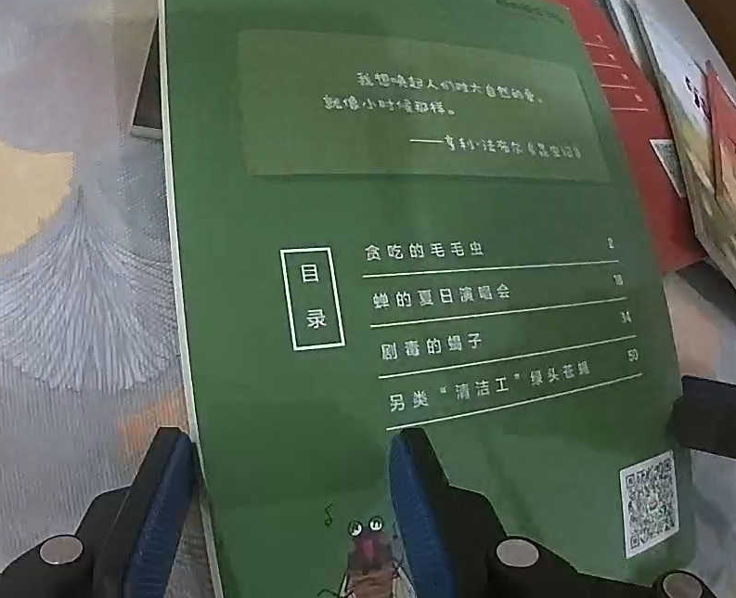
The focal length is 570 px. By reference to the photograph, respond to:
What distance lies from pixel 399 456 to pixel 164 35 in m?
0.122

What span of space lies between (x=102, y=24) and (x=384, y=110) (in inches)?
3.49

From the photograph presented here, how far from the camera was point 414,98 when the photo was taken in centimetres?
15.7

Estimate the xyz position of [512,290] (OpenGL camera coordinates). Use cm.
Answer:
(3.9, 0.2, -15.1)

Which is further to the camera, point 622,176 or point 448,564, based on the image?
point 622,176

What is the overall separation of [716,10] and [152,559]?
707mm

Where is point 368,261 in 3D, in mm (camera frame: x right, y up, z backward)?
(0, 9, -137)

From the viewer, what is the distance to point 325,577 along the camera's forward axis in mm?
113

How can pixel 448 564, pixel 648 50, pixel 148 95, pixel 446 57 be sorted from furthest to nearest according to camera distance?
pixel 648 50, pixel 446 57, pixel 148 95, pixel 448 564

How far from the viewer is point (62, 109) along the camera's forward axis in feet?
0.421

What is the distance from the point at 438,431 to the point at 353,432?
2.2cm

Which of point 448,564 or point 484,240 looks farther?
point 484,240

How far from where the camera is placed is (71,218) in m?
0.120

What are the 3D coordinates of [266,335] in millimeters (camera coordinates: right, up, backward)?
(-22, -8, -123)

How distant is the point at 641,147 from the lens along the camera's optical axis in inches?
8.49

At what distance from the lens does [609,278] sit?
0.555 feet

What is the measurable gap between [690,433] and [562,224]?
0.080 m

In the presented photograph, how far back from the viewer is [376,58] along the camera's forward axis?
157 millimetres

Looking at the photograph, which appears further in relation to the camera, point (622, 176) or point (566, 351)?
point (622, 176)

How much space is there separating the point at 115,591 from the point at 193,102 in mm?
113

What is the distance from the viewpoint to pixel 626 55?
253mm

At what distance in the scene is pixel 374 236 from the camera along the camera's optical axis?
139 mm

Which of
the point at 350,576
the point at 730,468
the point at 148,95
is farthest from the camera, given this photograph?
the point at 730,468
